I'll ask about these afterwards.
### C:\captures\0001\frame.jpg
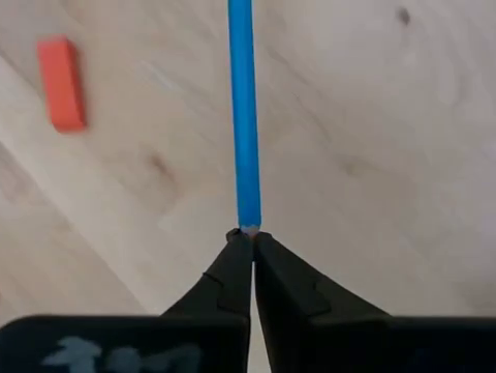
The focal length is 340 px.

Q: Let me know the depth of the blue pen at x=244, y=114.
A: 4.0 in
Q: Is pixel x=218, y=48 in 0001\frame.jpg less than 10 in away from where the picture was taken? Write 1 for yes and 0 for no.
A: 1
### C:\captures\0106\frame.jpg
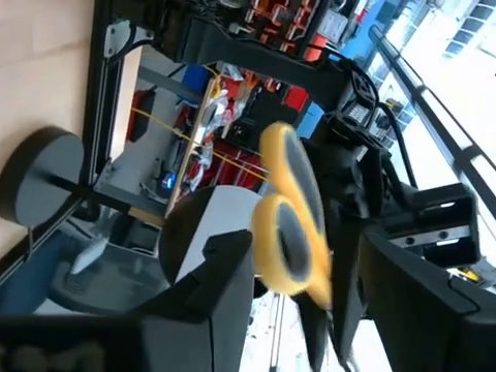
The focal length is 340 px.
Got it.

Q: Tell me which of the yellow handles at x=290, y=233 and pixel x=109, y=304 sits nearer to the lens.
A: the yellow handles at x=290, y=233
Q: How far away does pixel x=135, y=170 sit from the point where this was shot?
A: 153.8 in
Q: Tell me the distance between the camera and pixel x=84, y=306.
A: 73.6 in
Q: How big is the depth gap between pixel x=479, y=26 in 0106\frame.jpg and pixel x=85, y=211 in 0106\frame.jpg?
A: 105.0 in
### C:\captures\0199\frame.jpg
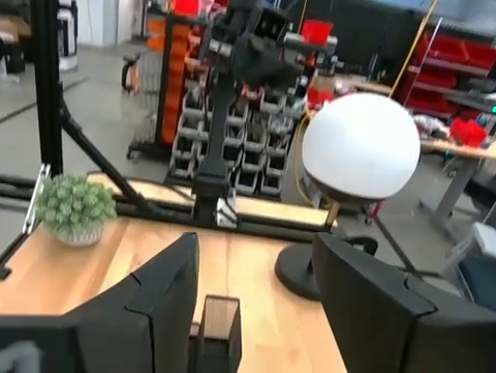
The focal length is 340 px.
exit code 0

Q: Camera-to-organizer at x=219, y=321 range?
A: 19.5 in
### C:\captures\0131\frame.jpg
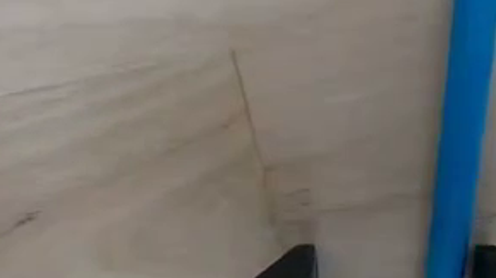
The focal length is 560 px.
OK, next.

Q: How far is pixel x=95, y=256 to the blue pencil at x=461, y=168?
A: 2.8 in
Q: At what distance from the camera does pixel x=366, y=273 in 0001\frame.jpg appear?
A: 6.5 in
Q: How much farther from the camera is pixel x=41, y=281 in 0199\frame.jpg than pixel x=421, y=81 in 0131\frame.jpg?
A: 18.4 in
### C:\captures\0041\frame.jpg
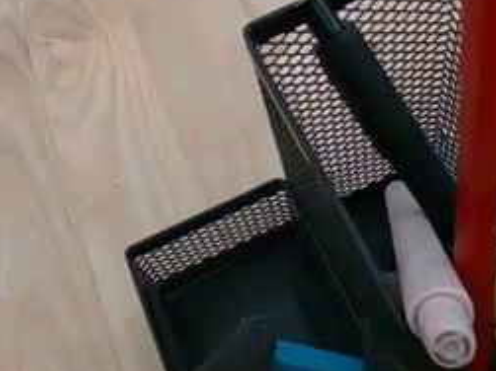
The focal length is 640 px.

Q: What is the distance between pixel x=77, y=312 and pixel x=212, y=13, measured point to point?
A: 5.4 in
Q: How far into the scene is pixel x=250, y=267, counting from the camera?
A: 8.6 in
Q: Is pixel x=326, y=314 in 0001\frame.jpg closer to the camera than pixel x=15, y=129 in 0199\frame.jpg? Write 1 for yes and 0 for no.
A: 1
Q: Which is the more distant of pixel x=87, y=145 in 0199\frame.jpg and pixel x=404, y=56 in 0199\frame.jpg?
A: pixel x=404, y=56 in 0199\frame.jpg
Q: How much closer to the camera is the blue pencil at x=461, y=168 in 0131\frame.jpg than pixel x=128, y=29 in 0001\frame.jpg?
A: 3.0 in
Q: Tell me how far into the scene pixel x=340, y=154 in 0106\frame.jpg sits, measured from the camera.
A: 11.9 in
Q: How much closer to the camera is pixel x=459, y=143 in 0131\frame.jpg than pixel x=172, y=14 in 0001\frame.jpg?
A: 2.8 in
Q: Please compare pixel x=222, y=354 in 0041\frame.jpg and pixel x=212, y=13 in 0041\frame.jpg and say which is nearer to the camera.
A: pixel x=222, y=354 in 0041\frame.jpg
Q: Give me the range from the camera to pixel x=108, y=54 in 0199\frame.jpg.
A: 207.9 in
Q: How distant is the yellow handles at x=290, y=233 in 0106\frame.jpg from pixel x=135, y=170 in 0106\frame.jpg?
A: 156.8 in
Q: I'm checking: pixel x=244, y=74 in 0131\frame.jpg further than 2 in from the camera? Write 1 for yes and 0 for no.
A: 1
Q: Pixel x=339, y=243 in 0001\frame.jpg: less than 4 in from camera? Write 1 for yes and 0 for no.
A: 0
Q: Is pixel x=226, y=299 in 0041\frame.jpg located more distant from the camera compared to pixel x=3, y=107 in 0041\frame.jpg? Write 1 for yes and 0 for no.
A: 0
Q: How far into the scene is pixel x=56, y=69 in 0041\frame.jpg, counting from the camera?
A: 11.0 in
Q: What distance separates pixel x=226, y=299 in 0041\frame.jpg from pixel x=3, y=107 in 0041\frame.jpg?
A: 5.3 in
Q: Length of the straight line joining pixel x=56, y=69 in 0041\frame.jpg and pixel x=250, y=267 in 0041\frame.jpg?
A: 5.0 in
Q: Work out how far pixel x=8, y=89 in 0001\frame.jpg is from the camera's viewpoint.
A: 7.6 in
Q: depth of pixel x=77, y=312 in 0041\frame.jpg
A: 8.7 in
